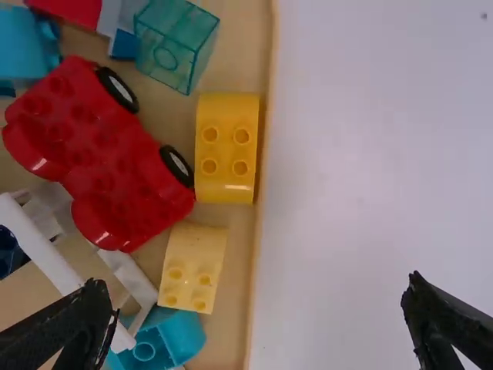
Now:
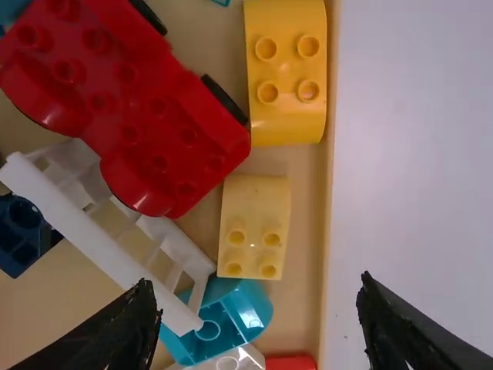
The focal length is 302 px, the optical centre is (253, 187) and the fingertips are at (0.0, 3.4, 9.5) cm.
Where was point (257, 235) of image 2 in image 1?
[193, 275]
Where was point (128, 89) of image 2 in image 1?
[101, 151]
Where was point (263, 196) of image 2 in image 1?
[201, 244]
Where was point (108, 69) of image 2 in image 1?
[88, 135]
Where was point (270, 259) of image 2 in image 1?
[202, 295]
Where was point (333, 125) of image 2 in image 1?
[262, 192]
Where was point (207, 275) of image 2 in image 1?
[153, 302]
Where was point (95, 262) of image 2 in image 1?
[54, 284]
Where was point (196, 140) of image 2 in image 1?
[151, 195]
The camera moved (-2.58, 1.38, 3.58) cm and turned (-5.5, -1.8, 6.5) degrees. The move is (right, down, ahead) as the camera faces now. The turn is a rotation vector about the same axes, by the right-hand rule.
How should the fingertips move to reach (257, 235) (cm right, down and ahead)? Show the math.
In image 1: (193, 275)
Lens distortion: small
Without the rotation = (193, 275) rotated by (5.5, 1.8, -6.5) degrees = (212, 249)
Parallax in x = 212 - 257 = -45 px
Pixels from centre = 212 - 253 = -41 px
Depth = (focal length * move right - pixels from centre * move ahead) / parallax = (302 * (-2.58) - (-41) * 3.58) / (-45) = (-779.16 - (-146.78)) / (-45) = -632.38 / (-45) = 14.1 cm
Right of the camera = (x - centre x) * depth / focal length = (257 - 253) * 14.1 / 302 = 0.2 cm
Down from the camera = (y - centre y) * depth / focal length = (235 - 187) * 14.1 / 302 = 2.2 cm
Offset = (right, down, depth) - fingertips = (0.2, 2.2, 14.1) - (0.0, 3.4, 9.5) = (0.2, -1.2, 4.6) cm
Is that point where the fingertips would close? no
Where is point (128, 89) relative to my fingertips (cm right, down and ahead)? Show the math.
In image 1: (101, 151)
Lens distortion: small
Without the rotation = (101, 151) rotated by (5.5, 1.8, -6.5) degrees = (106, 139)
Parallax in y = 139 - 89 = 50 px
Pixels from centre = 139 - 187 = -48 px
Depth = (focal length * move down - pixels from centre * move ahead) / parallax = (302 * 1.38 - (-48) * 3.58) / 50 = (416.76 - (-171.84)) / 50 = 588.6 / 50 = 11.8 cm
Right of the camera = (x - centre x) * depth / focal length = (128 - 253) * 11.8 / 302 = -4.9 cm
Down from the camera = (y - centre y) * depth / focal length = (89 - 187) * 11.8 / 302 = -3.8 cm
Offset = (right, down, depth) - fingertips = (-4.9, -3.8, 11.8) - (0.0, 3.4, 9.5) = (-4.9, -7.2, 2.3) cm
Is that point where the fingertips would close? no
